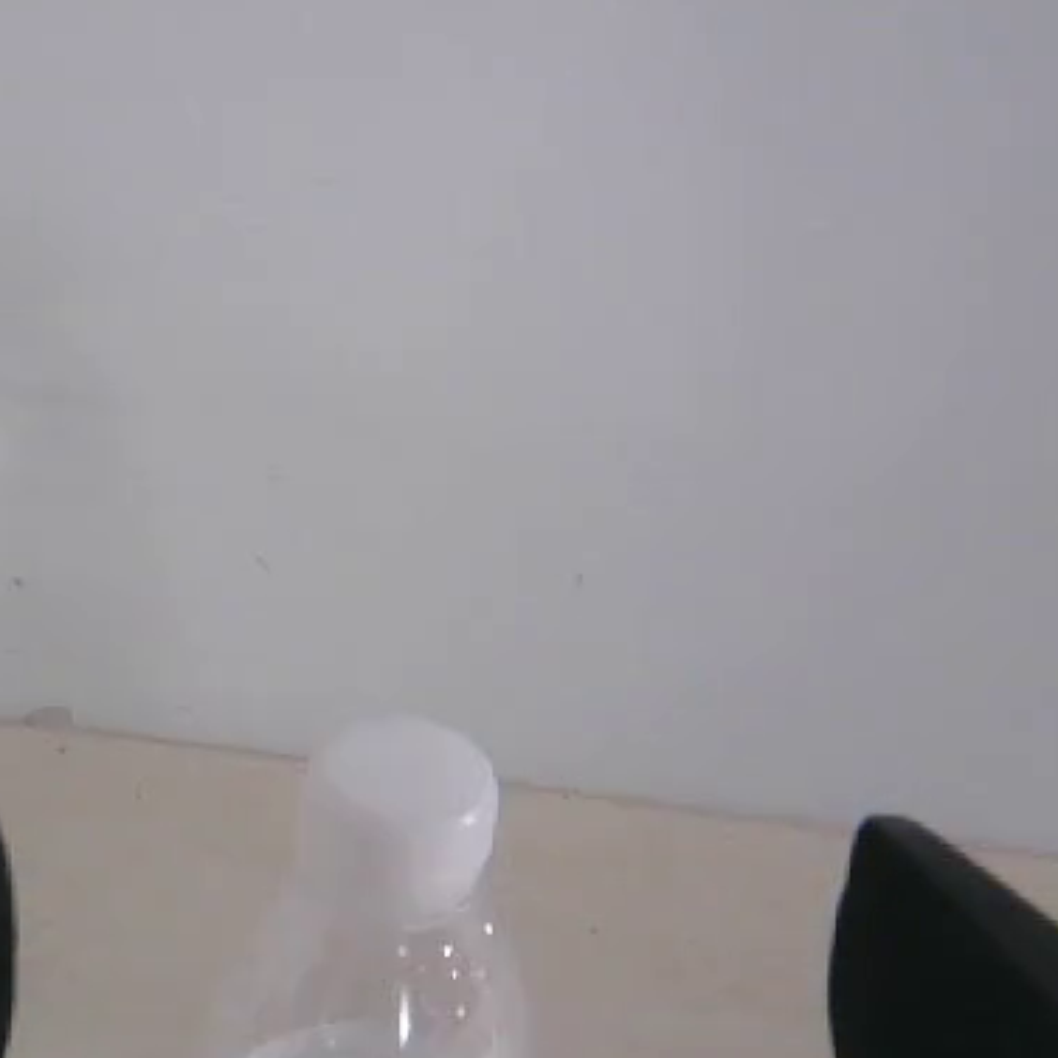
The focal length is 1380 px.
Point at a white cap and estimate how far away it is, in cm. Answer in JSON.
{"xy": [400, 794], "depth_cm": 22.6}
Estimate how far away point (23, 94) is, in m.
0.476
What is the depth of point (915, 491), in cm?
51.6
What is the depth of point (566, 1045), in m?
0.464
